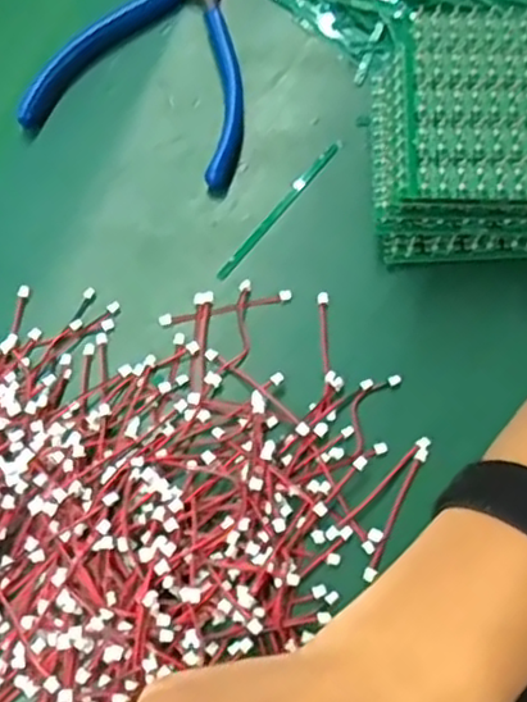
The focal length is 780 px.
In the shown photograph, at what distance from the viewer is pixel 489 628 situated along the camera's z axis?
22.3cm

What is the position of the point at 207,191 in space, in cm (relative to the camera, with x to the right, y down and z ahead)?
(-2.6, -7.5, 37.0)

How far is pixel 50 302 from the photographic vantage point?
347 mm

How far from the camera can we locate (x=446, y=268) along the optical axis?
1.153ft

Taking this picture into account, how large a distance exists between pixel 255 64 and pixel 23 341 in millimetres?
183

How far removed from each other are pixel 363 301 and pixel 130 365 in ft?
0.347

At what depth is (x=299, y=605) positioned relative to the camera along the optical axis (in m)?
0.294

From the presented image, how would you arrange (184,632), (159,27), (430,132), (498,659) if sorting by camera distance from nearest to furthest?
1. (498,659)
2. (184,632)
3. (430,132)
4. (159,27)

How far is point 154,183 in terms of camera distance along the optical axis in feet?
1.221

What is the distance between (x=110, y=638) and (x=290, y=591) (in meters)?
0.068

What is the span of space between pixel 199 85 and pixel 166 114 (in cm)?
2.3

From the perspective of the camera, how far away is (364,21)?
0.402 metres

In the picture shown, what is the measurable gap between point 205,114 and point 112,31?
0.067m

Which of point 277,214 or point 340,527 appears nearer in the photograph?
point 340,527

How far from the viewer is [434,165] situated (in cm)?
31.4

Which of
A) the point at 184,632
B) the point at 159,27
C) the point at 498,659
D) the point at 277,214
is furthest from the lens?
the point at 159,27

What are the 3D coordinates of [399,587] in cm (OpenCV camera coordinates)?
(4.3, 7.4, 24.0)

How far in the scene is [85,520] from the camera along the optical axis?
0.984ft

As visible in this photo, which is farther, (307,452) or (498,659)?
(307,452)

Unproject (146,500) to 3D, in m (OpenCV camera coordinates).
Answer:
(-0.046, 0.059, 0.305)

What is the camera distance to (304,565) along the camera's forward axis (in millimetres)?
302

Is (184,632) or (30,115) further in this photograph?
(30,115)
